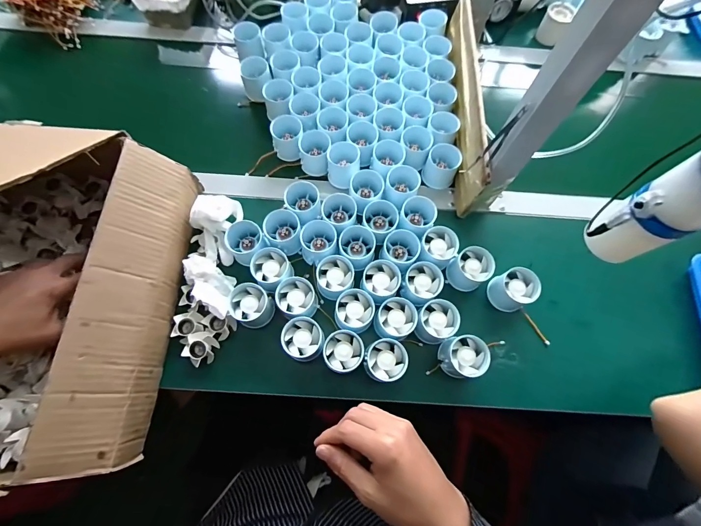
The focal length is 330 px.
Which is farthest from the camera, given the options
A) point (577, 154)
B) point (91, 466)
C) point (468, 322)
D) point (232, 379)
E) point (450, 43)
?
point (577, 154)

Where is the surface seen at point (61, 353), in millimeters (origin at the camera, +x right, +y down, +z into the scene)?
(-305, 96, 352)

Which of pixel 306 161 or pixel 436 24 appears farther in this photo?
pixel 436 24

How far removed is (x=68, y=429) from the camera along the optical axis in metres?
0.349

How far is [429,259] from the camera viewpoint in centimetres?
47.8

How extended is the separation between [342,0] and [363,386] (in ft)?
2.359

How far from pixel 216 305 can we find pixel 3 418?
249mm

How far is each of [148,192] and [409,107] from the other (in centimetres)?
43.4

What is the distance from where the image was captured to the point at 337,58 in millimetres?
612

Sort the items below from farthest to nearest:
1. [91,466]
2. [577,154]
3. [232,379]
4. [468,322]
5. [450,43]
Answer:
[577,154], [450,43], [468,322], [232,379], [91,466]

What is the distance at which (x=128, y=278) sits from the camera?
40.9 cm

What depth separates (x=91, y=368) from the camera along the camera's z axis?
14.46 inches

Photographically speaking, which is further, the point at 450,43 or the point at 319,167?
the point at 450,43

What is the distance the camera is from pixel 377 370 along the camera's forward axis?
0.433 meters

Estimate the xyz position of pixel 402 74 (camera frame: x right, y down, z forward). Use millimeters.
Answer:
(92, -334, 592)

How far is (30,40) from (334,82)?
697mm

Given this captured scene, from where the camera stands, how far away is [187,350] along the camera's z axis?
45.4 centimetres

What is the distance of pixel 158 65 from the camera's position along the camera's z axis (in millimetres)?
764

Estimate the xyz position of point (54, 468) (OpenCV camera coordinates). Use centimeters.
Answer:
(-29.9, 20.8, 33.7)

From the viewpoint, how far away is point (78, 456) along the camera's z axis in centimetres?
35.2

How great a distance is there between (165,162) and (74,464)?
371mm

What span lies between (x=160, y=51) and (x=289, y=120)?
16.89 inches

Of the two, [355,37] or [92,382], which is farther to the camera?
[355,37]
